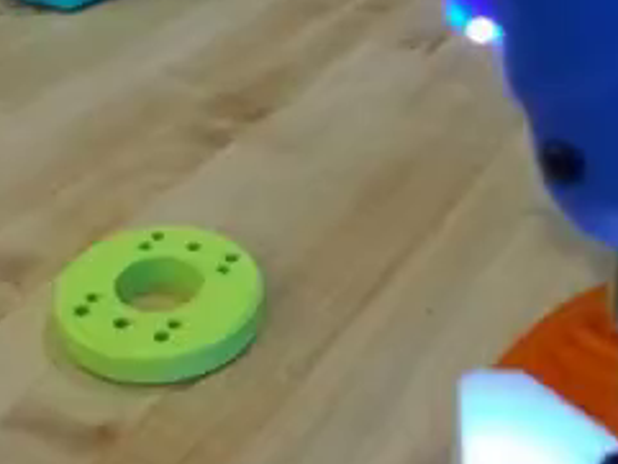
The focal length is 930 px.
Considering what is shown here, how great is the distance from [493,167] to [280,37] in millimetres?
206

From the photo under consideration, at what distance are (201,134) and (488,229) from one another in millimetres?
180

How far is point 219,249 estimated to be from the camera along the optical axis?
434mm

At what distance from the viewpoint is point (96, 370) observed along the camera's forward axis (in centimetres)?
39.3

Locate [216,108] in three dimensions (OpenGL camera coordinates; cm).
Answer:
(-5.5, 7.4, -57.9)

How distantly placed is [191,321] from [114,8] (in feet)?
1.206

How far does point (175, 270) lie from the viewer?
43.0cm

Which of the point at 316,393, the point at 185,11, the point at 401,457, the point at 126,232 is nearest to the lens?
the point at 401,457

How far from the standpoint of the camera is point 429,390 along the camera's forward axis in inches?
15.27

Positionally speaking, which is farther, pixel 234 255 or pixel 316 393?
pixel 234 255

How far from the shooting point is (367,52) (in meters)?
0.644

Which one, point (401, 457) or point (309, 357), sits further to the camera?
point (309, 357)

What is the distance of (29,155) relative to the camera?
21.07 inches

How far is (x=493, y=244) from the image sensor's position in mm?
470

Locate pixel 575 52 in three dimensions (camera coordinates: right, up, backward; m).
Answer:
(0.027, 0.018, -0.091)

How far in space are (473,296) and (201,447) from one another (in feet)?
0.487

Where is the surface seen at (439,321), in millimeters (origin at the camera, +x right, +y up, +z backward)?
(60, -41, -423)

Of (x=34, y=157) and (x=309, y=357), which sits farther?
(x=34, y=157)

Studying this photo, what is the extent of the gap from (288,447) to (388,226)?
154mm

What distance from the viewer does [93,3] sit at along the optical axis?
697 millimetres

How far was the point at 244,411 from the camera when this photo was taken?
38.0 centimetres

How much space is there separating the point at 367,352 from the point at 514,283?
3.45 inches

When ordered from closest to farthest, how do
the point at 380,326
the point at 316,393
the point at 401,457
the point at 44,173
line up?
the point at 401,457
the point at 316,393
the point at 380,326
the point at 44,173
